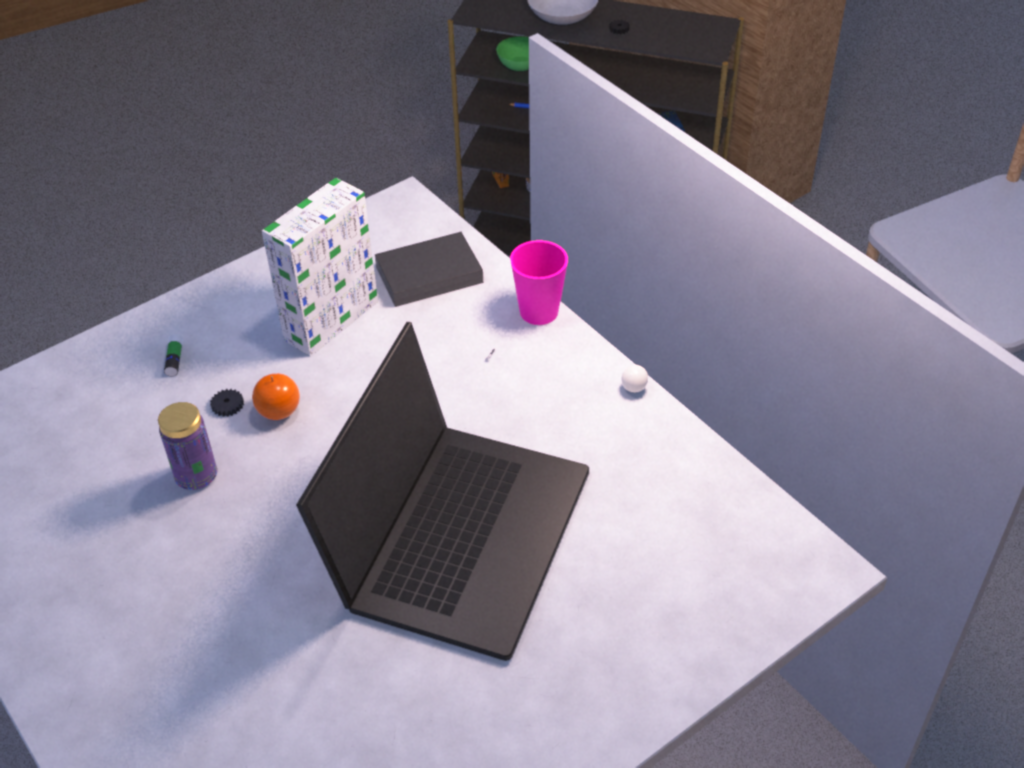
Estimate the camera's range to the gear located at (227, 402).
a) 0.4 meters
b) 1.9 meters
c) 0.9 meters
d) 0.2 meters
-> b
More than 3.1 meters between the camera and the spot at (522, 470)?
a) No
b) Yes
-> a
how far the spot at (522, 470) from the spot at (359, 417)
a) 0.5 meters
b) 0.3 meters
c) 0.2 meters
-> b
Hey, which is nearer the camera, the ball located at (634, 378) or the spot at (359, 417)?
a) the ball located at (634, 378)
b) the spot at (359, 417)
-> b
